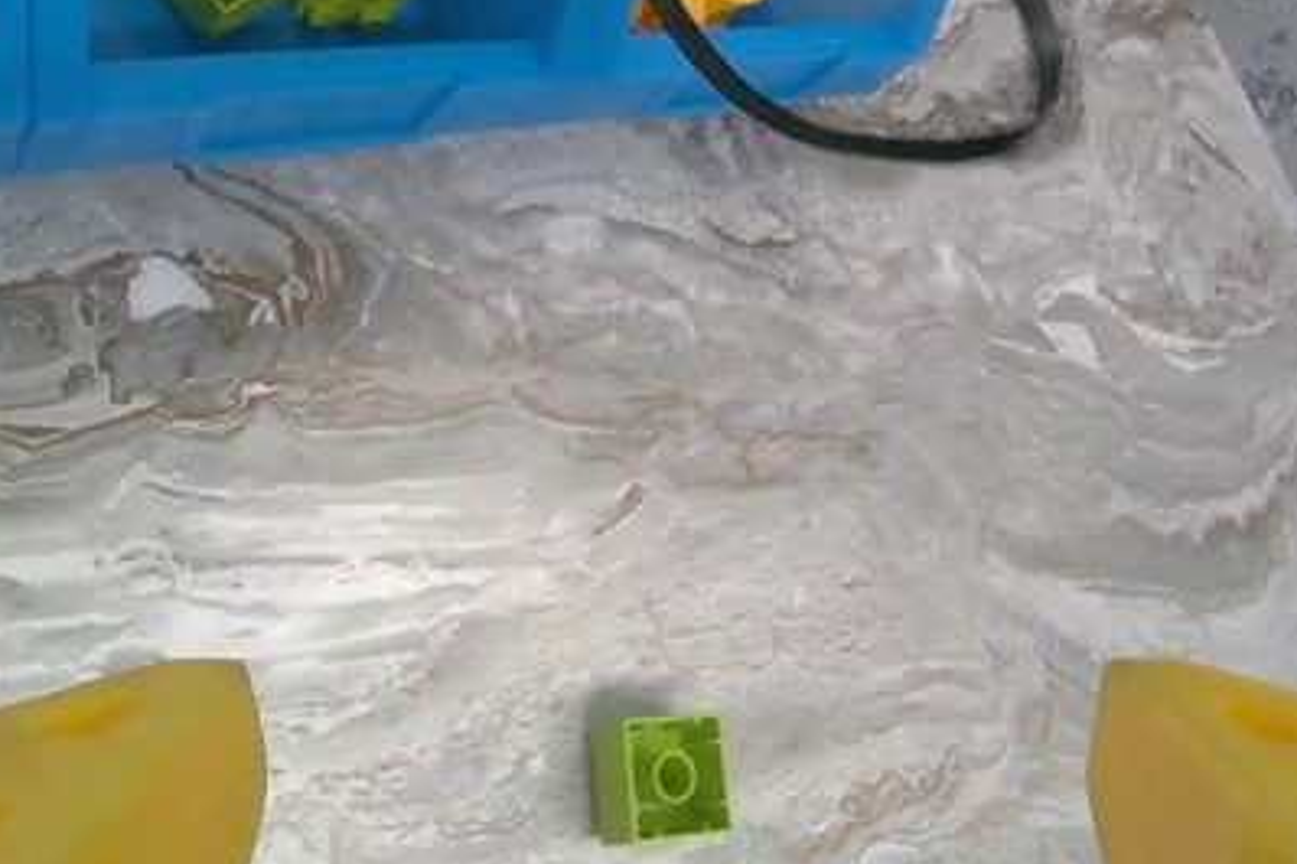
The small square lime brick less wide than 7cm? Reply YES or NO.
YES

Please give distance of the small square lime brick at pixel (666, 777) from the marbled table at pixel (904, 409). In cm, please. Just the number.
17.2

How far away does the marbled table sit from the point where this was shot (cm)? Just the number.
47.2

